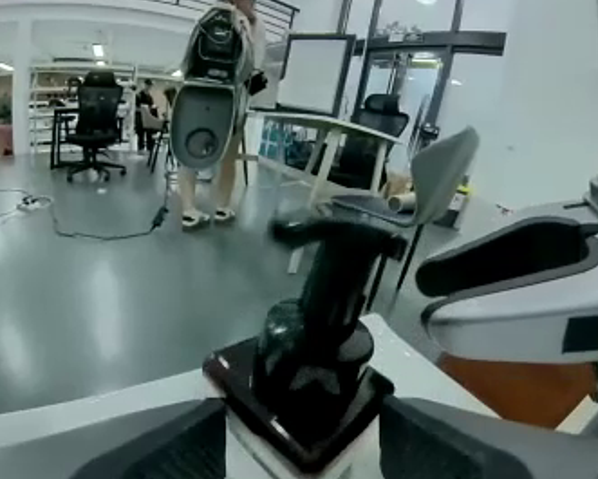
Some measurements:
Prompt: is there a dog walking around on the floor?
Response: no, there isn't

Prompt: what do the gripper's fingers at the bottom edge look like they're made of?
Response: they look like dark rubber or plastic.

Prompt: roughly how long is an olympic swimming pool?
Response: about 50 metres

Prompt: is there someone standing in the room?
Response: yes, there is

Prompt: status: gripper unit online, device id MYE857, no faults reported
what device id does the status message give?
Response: the device id is MYE857.

Prompt: Could you estimate how far the office chair near (96, 112) is from the camera?
Response: 2.36 m.

Prompt: Depth-wise, which is further back, the spot at pixel (228, 282) or the spot at pixel (486, 156)?
Response: The spot at pixel (486, 156).

